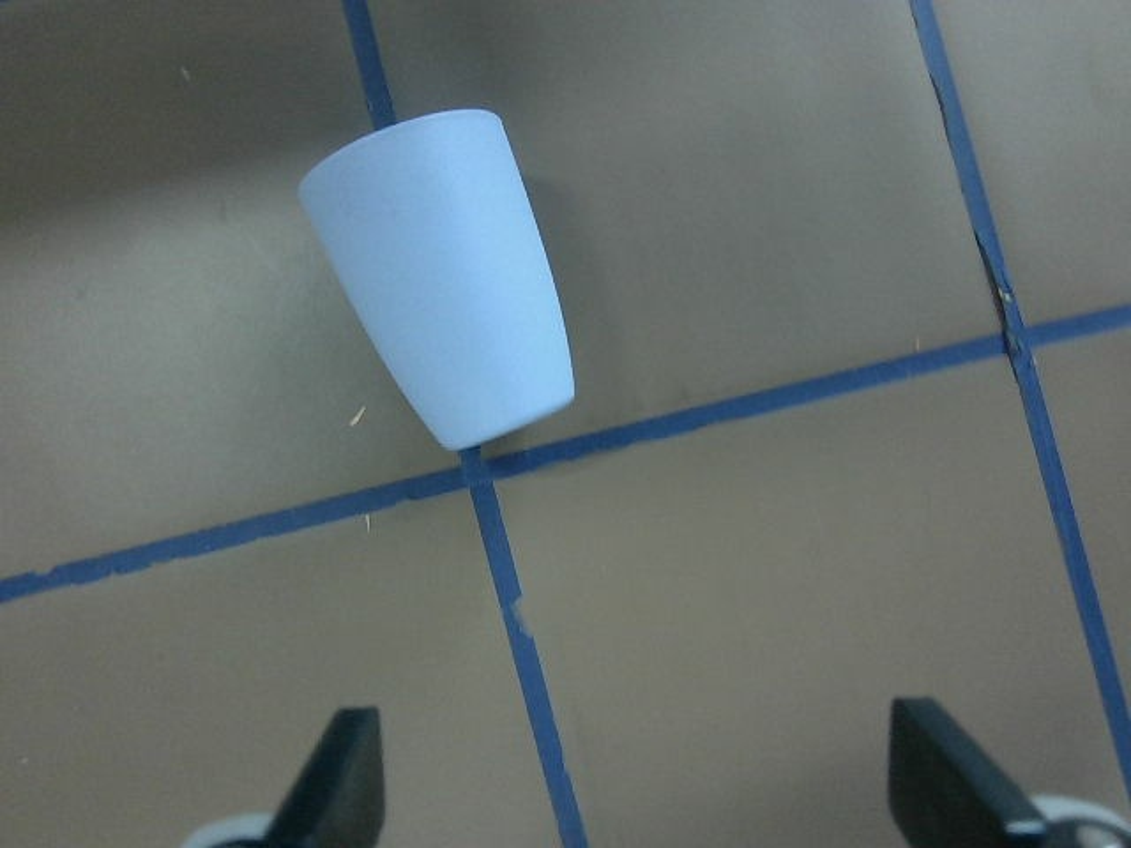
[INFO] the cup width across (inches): 2.8
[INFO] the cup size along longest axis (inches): 4.2
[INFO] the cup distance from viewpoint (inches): 10.7
